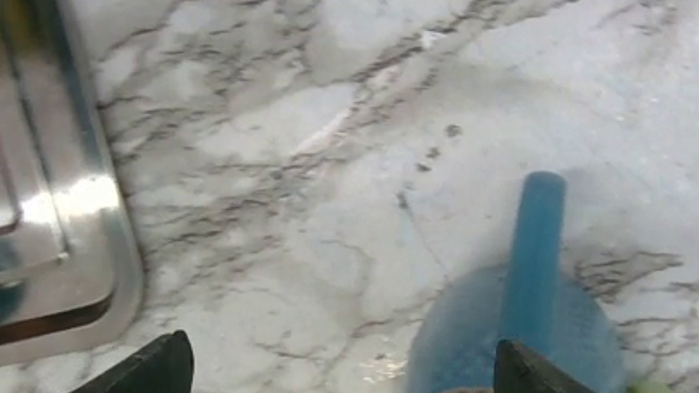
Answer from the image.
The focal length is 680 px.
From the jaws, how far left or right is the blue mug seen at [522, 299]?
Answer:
Close to 0.052m right.
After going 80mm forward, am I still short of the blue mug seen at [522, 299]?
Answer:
No
